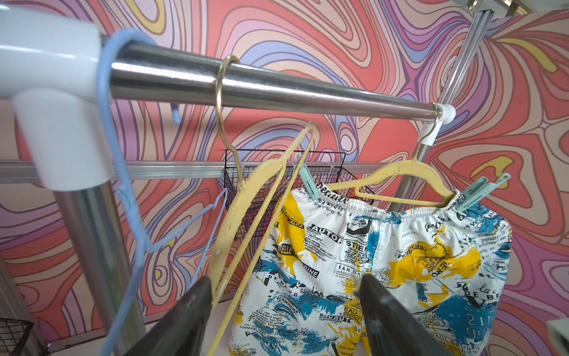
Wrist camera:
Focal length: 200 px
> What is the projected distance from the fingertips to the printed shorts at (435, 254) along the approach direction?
The printed shorts are 0.175 m ahead.
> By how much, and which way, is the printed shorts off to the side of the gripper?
Should be 0.247 m right.
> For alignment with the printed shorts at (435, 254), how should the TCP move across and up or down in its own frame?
Move 0.247 m right and 0.168 m down.
